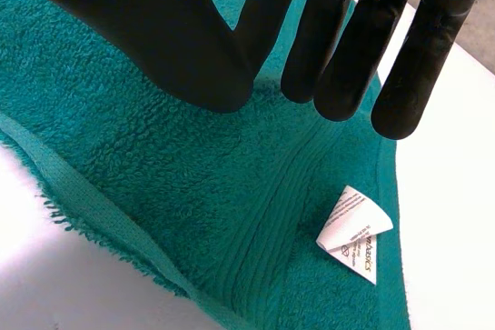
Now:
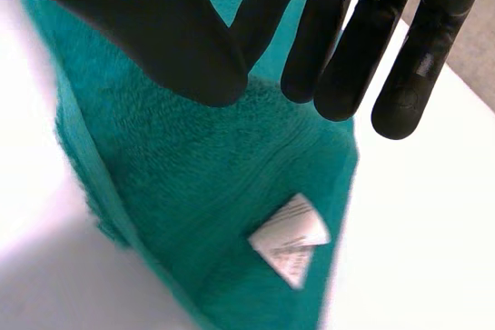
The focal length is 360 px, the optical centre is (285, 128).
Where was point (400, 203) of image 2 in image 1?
[442, 195]
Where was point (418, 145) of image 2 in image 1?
[451, 134]
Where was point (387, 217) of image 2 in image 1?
[430, 211]
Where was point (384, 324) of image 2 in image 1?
[443, 327]
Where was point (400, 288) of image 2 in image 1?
[455, 287]
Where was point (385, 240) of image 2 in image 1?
[432, 236]
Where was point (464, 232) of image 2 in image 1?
out of view
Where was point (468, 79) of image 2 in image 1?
[490, 65]
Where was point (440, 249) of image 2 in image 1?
[489, 242]
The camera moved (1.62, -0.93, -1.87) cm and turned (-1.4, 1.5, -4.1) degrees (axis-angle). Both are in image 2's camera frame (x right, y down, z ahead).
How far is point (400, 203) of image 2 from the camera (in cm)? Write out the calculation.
Match in image 1: (442, 195)
Lens distortion: small
Without the rotation = (442, 195) rotated by (1.4, -1.5, 4.1) degrees = (425, 196)
Shift in x = 425 - 400 = 25 px
Pixels from centre = 425 - 285 = 140 px
Depth = (focal length * move right - pixels from centre * move ahead) / shift = (360 * 1.62 - 140 * (-1.87)) / 25 = (583.2 - (-261.8)) / 25 = 845 / 25 = 33.8 cm
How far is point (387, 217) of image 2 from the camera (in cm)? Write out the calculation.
Match in image 1: (430, 211)
Lens distortion: small
Without the rotation = (430, 211) rotated by (1.4, -1.5, 4.1) degrees = (413, 211)
Shift in x = 413 - 387 = 26 px
Pixels from centre = 413 - 285 = 128 px
Depth = (focal length * move right - pixels from centre * move ahead) / shift = (360 * 1.62 - 128 * (-1.87)) / 26 = (583.2 - (-239.36)) / 26 = 822.56 / 26 = 31.6 cm
